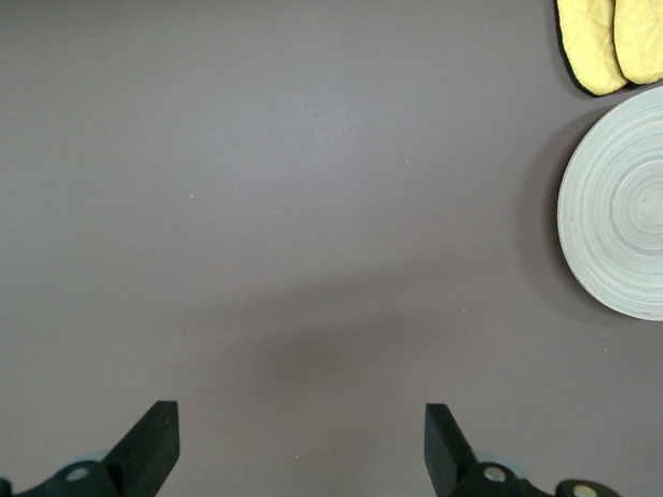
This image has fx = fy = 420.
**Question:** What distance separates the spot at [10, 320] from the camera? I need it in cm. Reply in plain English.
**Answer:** The distance between the camera and the spot at [10, 320] comes out to 54.8 centimetres.

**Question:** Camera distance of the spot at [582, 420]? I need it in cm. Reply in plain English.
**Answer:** The distance between the camera and the spot at [582, 420] comes out to 59.4 centimetres.

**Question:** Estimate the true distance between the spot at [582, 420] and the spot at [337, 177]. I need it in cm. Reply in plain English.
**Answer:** The straight-line distance between the spot at [582, 420] and the spot at [337, 177] is 49.3 centimetres.

